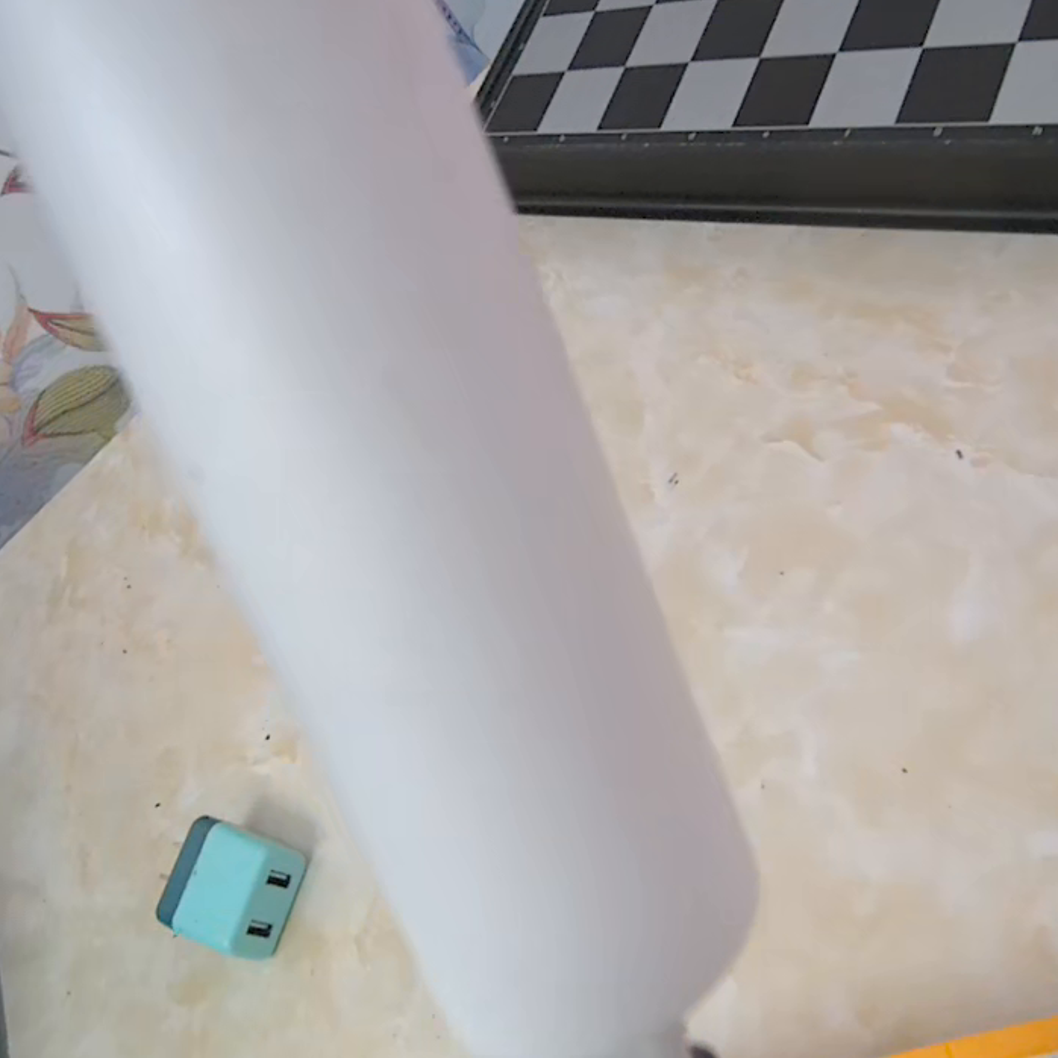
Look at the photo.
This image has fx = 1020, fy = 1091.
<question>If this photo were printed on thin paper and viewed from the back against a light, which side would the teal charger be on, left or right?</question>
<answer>right</answer>
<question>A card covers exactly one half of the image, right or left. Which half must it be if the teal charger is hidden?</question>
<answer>left</answer>
